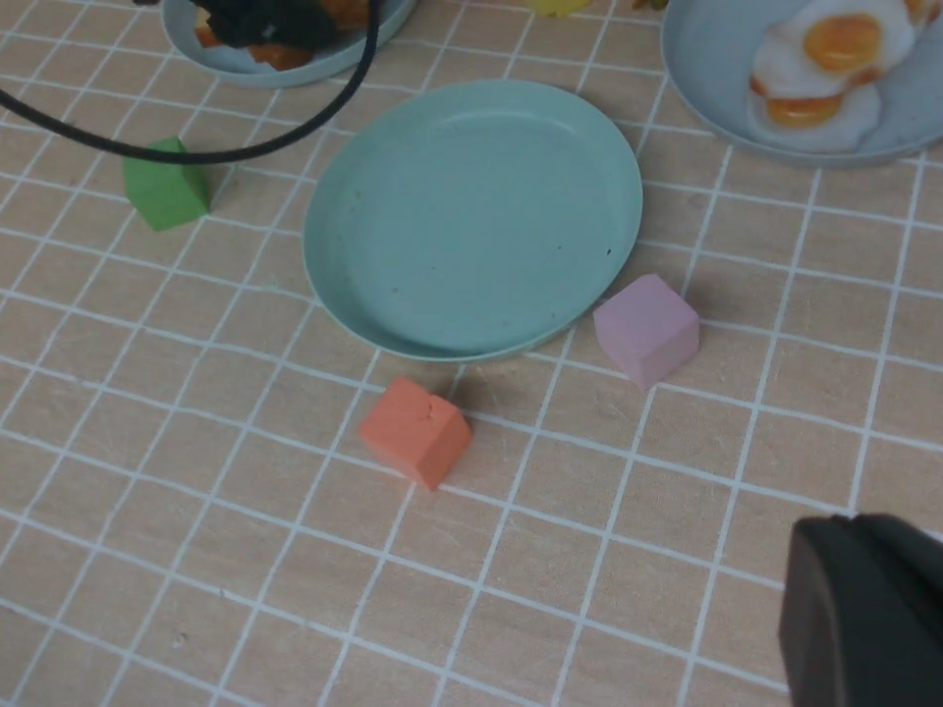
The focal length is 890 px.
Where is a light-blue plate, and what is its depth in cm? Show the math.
Pixel: (472, 219)
Endpoints: (306, 220), (638, 220)
Apparent size = 638 - 306 = 332 px
Real size: about 18.4 cm
Distance from the camera = focal length * real size / apparent size = 890 * 18.4 / 332 = 49.3 cm
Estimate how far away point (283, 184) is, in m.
0.543
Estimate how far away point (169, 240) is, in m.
0.539
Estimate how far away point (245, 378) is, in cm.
48.0
